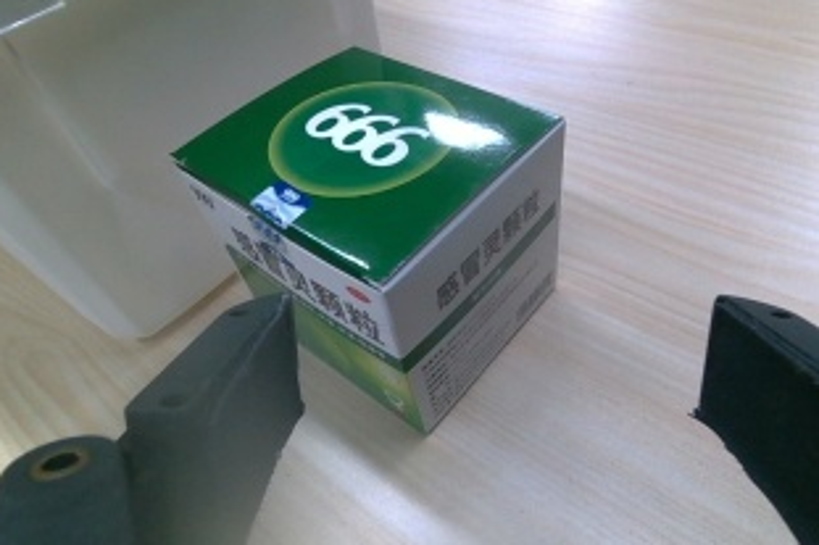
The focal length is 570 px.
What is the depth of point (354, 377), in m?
0.187
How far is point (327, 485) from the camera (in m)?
0.174
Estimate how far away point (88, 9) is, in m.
0.146
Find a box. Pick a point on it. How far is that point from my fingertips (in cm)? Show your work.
Where the fingertips would meet: pixel (494, 325), depth ~ 11.2 cm
Box: pixel (398, 201), depth ~ 14.1 cm
Forward = object depth - fingertip depth = 14.1 - 11.2 = 2.9 cm
Right of the fingertips ~ -2.1 cm
Down from the fingertips ~ -2.9 cm
Distance = sqrt(forward**2 + right**2 + down**2) = sqrt(2.9**2 + (-2.1)**2 + (-2.9)**2) = 4.6 cm
